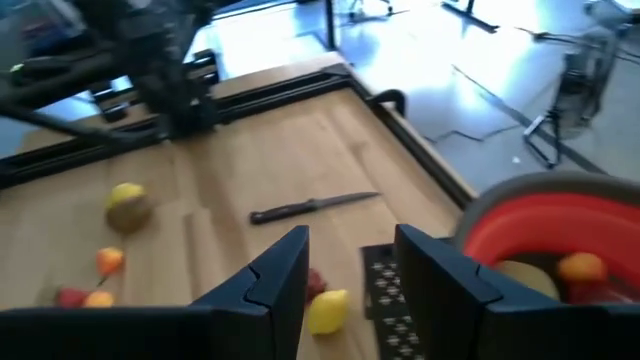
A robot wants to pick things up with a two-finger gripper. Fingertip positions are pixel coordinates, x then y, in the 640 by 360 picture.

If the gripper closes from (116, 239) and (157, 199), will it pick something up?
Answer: Yes

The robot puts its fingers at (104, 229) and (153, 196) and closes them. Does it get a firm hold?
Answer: Yes

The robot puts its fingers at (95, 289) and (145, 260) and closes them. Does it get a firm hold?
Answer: No

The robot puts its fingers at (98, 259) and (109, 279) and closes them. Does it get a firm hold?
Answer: Yes

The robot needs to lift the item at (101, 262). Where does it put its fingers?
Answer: [[95, 274], [127, 252]]

